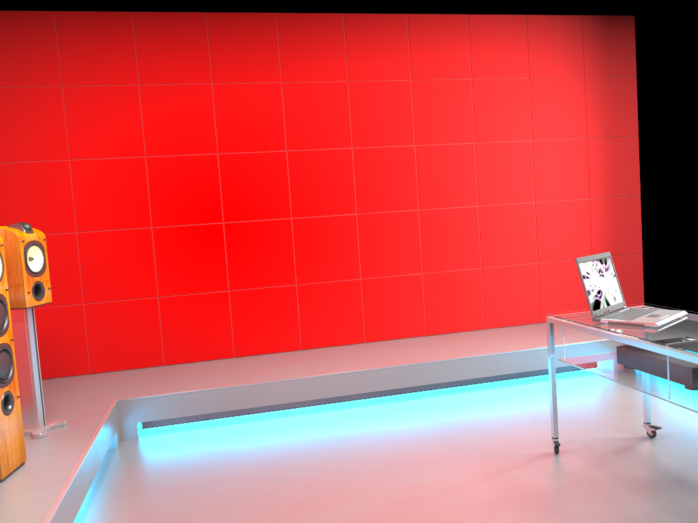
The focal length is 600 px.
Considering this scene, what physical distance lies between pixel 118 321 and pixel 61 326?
38cm

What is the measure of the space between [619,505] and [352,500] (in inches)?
42.8

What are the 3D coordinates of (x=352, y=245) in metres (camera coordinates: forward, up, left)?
(4.62, 0.12, -0.03)

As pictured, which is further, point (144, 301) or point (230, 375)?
point (144, 301)

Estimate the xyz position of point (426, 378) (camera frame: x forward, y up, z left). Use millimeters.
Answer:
(3956, -770, -506)

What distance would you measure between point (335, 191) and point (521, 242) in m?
1.60

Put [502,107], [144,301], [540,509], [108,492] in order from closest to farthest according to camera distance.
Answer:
[540,509]
[108,492]
[144,301]
[502,107]

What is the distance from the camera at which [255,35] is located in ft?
14.4

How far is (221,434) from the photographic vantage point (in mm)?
3573

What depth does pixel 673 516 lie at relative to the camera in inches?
90.9

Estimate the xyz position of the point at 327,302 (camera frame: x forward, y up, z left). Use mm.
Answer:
(4600, -309, 163)

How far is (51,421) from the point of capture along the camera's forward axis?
3132 mm

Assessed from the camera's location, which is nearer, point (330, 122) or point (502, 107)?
point (330, 122)

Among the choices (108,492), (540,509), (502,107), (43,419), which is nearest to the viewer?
(540,509)

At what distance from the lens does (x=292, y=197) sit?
450cm

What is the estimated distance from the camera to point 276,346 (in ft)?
14.9

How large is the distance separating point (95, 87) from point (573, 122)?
3687 millimetres

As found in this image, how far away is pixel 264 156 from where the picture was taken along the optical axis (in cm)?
444

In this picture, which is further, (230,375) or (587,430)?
(230,375)

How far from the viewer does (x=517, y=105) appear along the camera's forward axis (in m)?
4.86

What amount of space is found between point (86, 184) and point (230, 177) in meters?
0.98

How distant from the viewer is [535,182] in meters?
4.93

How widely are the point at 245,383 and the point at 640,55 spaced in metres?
4.14
